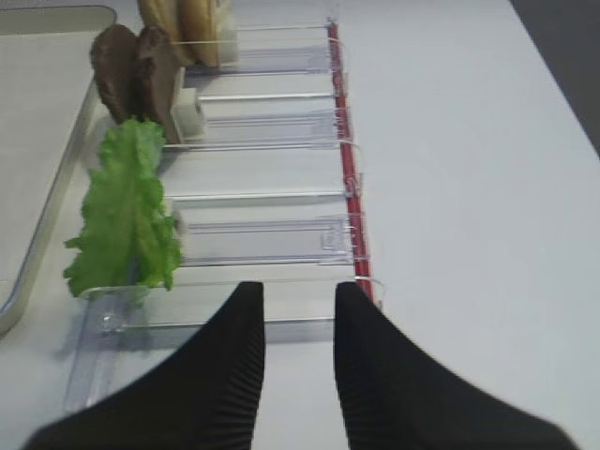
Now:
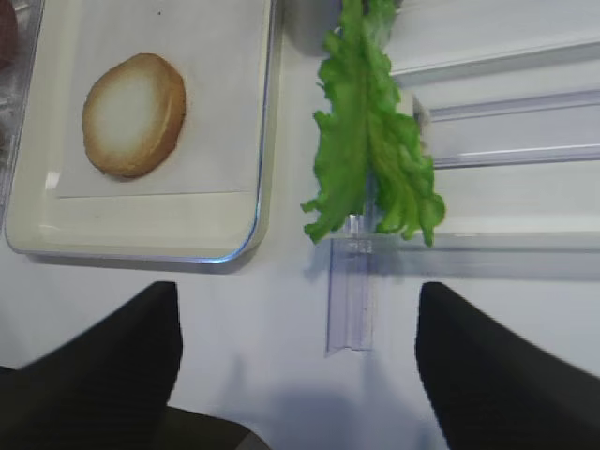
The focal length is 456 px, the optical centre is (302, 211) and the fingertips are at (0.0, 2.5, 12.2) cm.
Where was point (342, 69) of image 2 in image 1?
[116, 151]
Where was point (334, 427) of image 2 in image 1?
out of view
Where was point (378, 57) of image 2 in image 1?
[145, 158]
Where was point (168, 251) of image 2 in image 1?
out of view
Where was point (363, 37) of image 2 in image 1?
[136, 141]
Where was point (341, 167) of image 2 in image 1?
[105, 220]
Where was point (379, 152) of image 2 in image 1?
[140, 232]
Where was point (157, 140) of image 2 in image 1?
out of view
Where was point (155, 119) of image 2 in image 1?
out of view
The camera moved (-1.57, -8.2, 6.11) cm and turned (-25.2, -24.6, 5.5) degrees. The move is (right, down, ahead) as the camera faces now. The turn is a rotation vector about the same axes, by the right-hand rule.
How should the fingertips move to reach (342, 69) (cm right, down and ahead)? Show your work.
Same point in image 1: (116, 151)
Lens distortion: small
With the camera's turn undone = (116, 151) rotated by (25.2, 24.6, -5.5) degrees = (296, -57)
Shift in y = -57 − 69 = -126 px
Pixels from centre = -57 − 211 = -268 px
Depth = (focal length × move down − pixels from centre × move ahead) / shift = (456 × (-8.2) − (-268) × 6.11) / (-126) = (-3739.2 − (-1637.48)) / (-126) = -2101.72 / (-126) = 16.7 cm
Right of the camera = (x − centre x) × depth / focal length = (342 − 302) × 16.7 / 456 = 1.5 cm
Down from the camera = (y − centre y) × depth / focal length = (69 − 211) × 16.7 / 456 = -5.2 cm
From the fingertips = (right, down, depth) − fingertips = (1.5, -5.2, 16.7) − (0.0, 2.5, 12.2) = (1.5, -7.7, 4.5) cm
Is that point where the fingertips would close? no
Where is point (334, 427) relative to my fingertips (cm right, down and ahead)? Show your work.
Same point in image 1: out of view, so can't triangulate
Depth ≈ 25.4 cm
Right of the camera = (x − centre x) × depth / focal length = (334 − 302) × 25.4 / 456 = 1.8 cm
Down from the camera = (y − centre y) × depth / focal length = (427 − 211) × 25.4 / 456 = 12.0 cm
From the fingertips = (right, down, depth) − fingertips = (1.8, 12.0, 25.4) − (0.0, 2.5, 12.2) = (1.8, 9.5, 13.2) cm
Is that point where the fingertips would close? no
